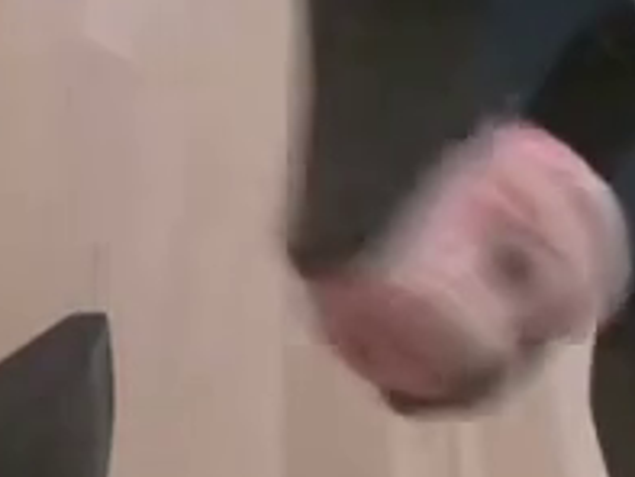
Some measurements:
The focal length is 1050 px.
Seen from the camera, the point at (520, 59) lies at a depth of 12.1 centimetres.
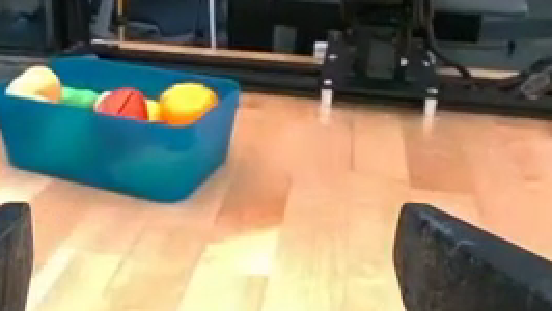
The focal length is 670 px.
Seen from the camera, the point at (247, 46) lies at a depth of 108.8 centimetres.
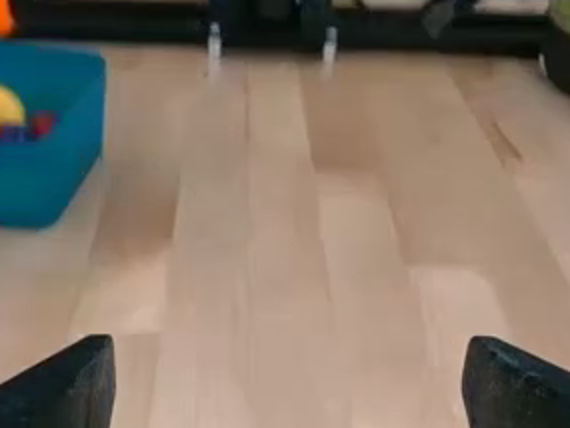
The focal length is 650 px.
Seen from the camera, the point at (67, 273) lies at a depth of 35.9 centimetres.
